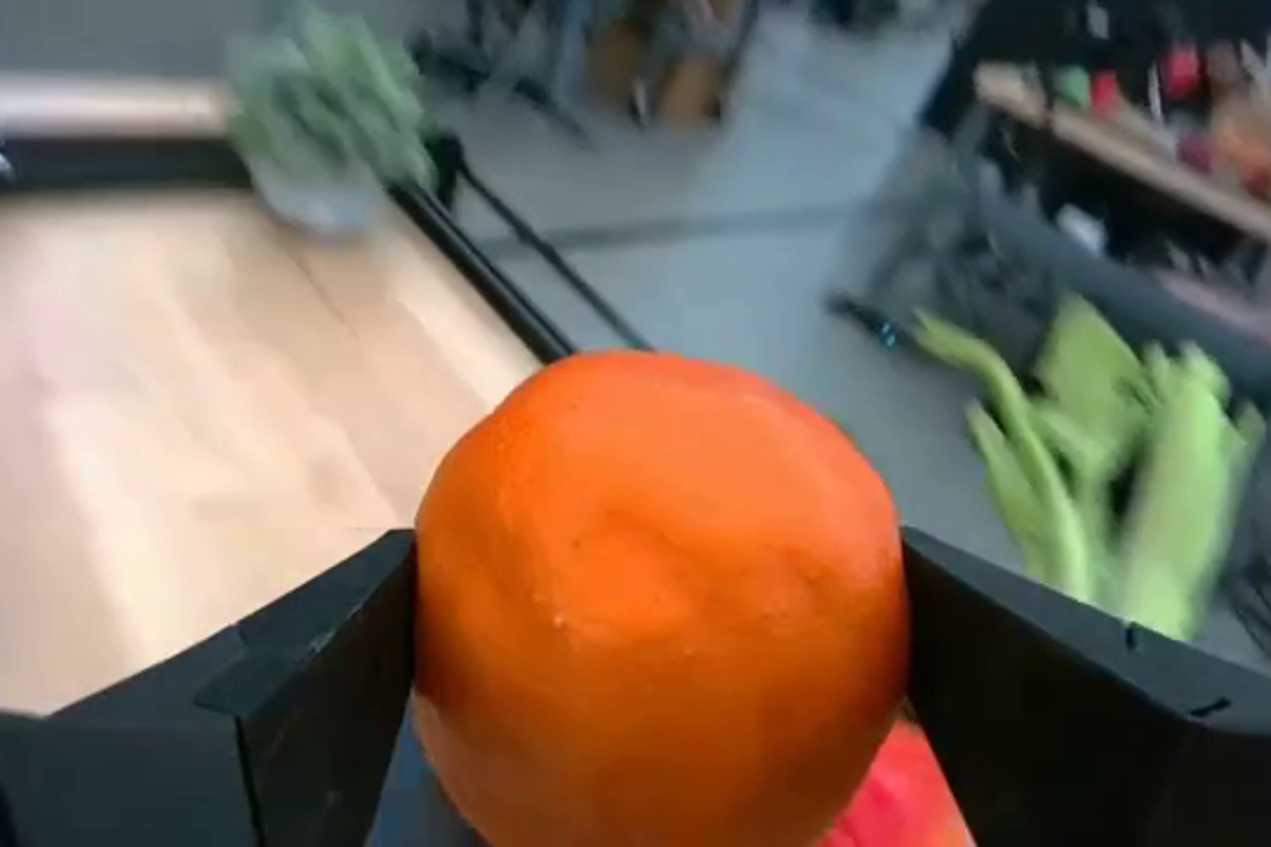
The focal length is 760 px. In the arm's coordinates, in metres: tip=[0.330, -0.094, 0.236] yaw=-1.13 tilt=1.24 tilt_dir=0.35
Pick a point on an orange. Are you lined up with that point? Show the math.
Orange: pixel (667, 610)
Where the gripper would land, going straight down: (646, 556)
Gap right in the image: about -0.004 m
Gap up in the image: about -0.023 m
Image right, in the arm's axes = (cos(yaw), sin(yaw)) = (cos(-1.13), sin(-1.13)) = (0.427, -0.904)
Image up, in the arm's axes = (-sin(yaw), cos(yaw)) = (0.904, 0.427)
Move = gap right * image right + gap up * image up = -0.004 * (0.427, -0.904) + (-0.023) * (0.904, 0.427) = (-0.023, -0.006) m
New position = tip + move = (0.330, -0.094) + (-0.023, -0.006) = (0.307, -0.100) m
Length of the move = sqrt((-0.023)^2 + (-0.006)^2) = 0.024 m
Lined up (within 0.02 m)? 0.024 >= 0.02, so no
